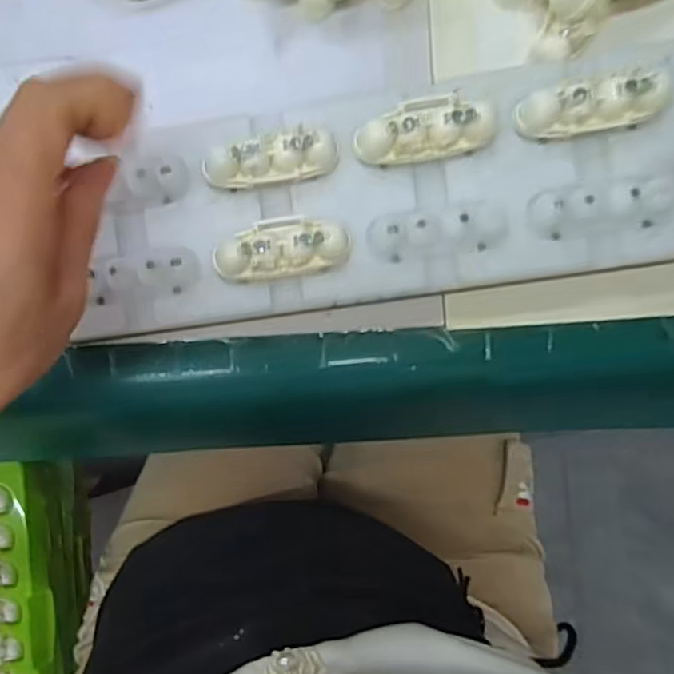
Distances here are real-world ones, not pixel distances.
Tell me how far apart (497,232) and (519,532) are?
264mm

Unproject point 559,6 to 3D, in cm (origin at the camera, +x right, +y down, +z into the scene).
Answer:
(9.4, -14.9, 36.3)

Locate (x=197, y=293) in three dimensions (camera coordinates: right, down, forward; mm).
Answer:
(-74, -20, 320)

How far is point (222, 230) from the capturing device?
0.33 metres

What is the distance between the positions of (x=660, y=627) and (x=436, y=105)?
111.3 centimetres

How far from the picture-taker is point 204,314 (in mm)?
321

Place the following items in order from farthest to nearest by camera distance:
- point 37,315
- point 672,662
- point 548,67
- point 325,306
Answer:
1. point 672,662
2. point 548,67
3. point 325,306
4. point 37,315

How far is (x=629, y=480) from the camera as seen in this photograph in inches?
46.28

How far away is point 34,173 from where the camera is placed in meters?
0.20

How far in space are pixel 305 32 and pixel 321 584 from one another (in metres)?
0.32

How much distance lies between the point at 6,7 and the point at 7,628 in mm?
441

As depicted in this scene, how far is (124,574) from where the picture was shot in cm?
39.8

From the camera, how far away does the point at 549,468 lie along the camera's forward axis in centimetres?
119.5

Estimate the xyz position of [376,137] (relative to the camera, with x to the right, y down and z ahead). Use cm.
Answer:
(1.2, -8.9, 33.1)

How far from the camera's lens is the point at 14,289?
0.20 meters

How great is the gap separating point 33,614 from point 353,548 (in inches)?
10.42

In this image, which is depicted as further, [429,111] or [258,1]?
[258,1]

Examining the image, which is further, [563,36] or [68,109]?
[563,36]

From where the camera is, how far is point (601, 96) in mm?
346

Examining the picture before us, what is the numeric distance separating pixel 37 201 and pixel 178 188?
0.420ft

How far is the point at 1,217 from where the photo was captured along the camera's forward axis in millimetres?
195

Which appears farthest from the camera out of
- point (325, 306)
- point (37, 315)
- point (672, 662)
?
point (672, 662)

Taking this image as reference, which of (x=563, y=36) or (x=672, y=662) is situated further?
(x=672, y=662)
